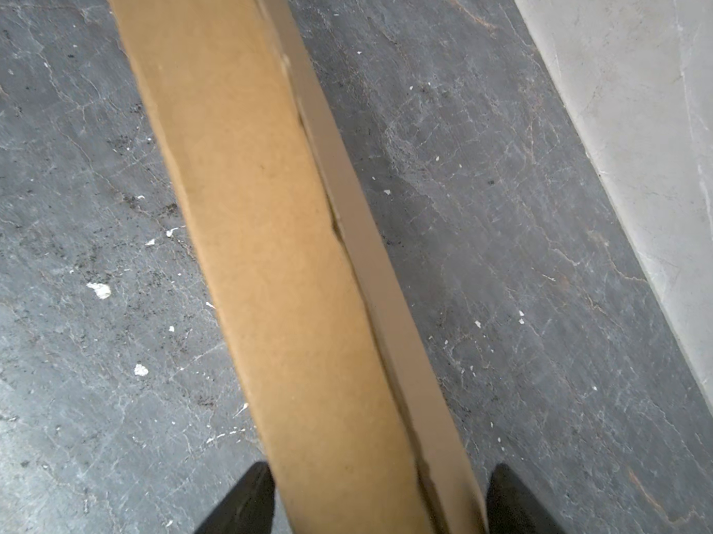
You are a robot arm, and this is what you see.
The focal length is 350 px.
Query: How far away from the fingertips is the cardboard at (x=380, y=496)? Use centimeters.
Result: 1.5
